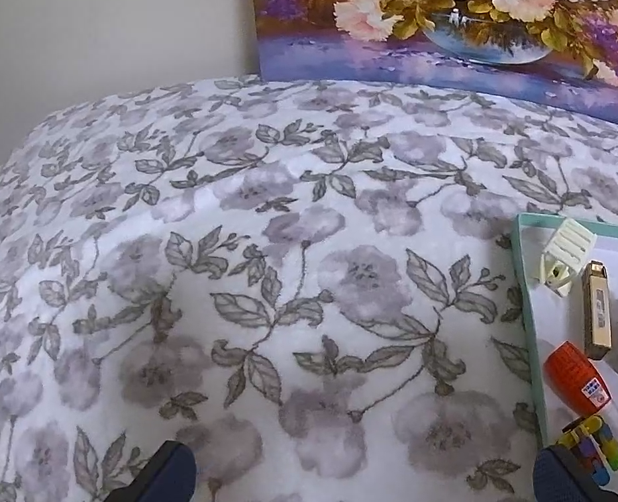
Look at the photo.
From the camera's point of view, is the point at x=489, y=159 or the point at x=551, y=303 farther away? Reply in plain English.
Farther: the point at x=489, y=159
whether the point at x=328, y=254 is farther from the viewer than the point at x=59, y=159
Reply YES or NO.
NO
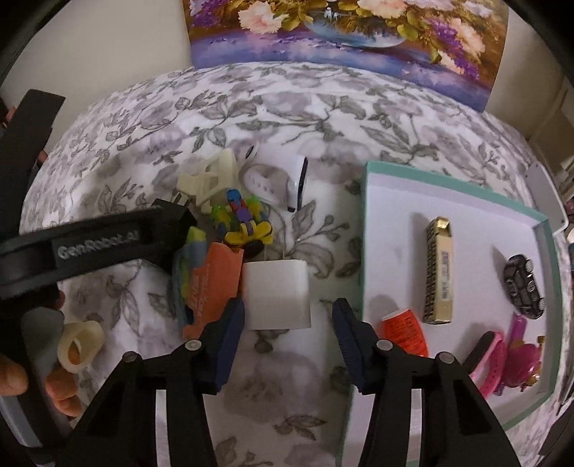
From the camera's point of view, is the point at x=221, y=118 or the point at x=148, y=113 farther away? Reply in plain English.
Farther: the point at x=148, y=113
whether the point at x=422, y=152 is farther from the viewer than the point at x=268, y=226
Reply YES or NO.
YES
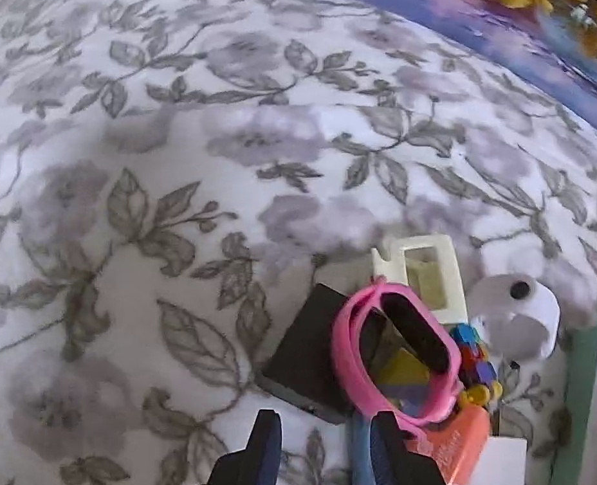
whether the point at x=181, y=92 is farther from the viewer than the point at x=397, y=264
Reply YES or NO.
YES
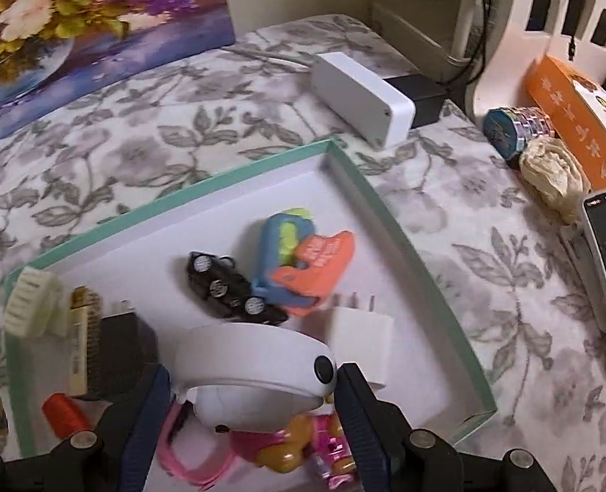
whether the point at x=20, y=320 is farther from the viewer than the point at x=66, y=326
Reply YES or NO.
NO
